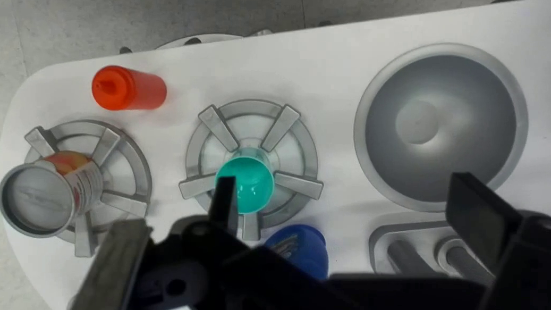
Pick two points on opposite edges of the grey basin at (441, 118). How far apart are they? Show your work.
Physical size: about 16.5 cm
Opposite edges: (358, 158), (521, 92)
Size in pixels = sqrt((521 - 358)^2 + (158 - 92)^2) = 176 px
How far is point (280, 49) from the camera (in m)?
0.377
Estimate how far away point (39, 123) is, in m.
0.398
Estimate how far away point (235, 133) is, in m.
0.385
